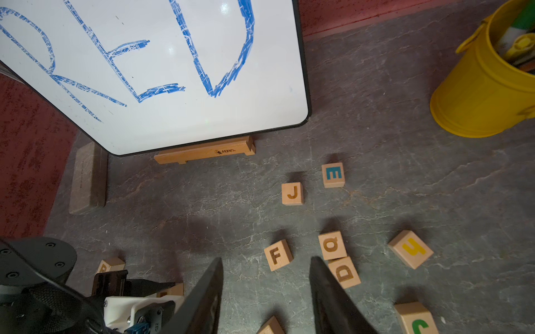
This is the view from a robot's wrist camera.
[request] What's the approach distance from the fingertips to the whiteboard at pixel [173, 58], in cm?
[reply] 20.1 cm.
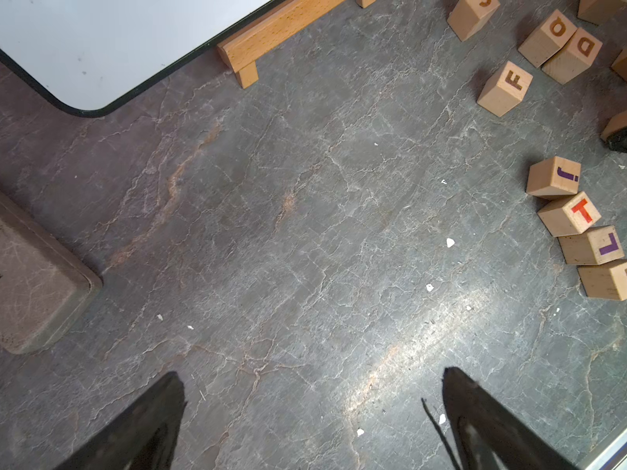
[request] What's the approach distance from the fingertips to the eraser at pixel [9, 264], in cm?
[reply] 11.3 cm.
